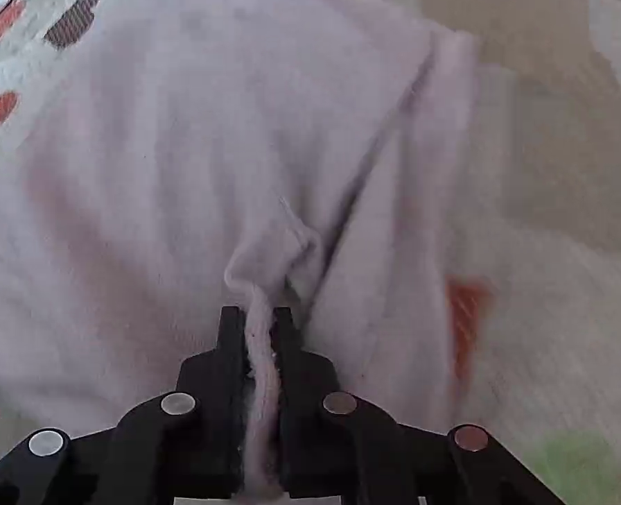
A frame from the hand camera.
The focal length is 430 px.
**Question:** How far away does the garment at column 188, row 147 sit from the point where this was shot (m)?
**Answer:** Looks like 0.164 m.

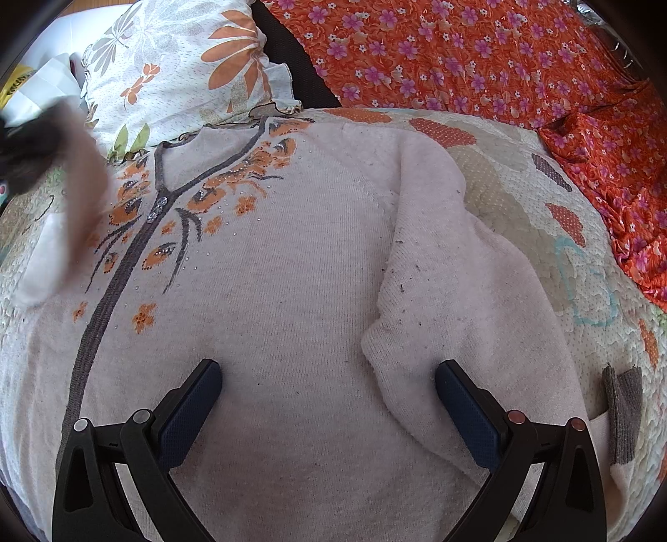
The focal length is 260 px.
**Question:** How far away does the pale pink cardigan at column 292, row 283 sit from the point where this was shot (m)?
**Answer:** Looks like 0.129 m.

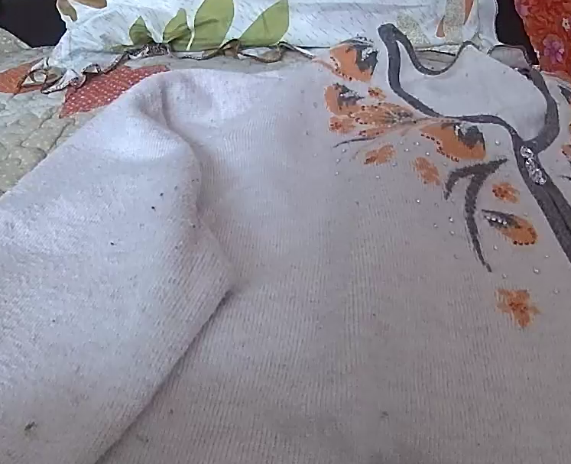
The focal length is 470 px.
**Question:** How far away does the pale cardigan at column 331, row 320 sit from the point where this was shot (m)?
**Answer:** Looks like 0.147 m.

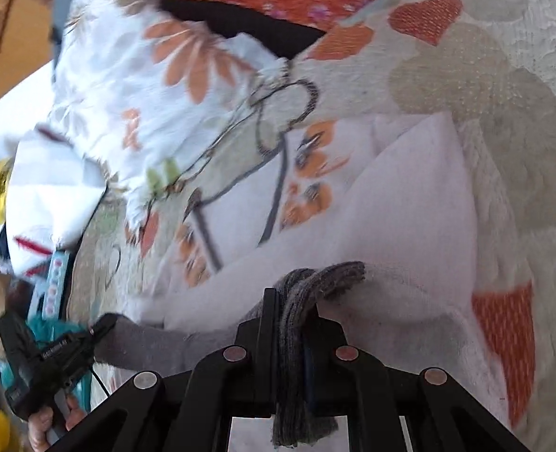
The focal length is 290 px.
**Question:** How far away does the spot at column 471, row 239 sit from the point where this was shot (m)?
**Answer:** Looks like 0.143 m.

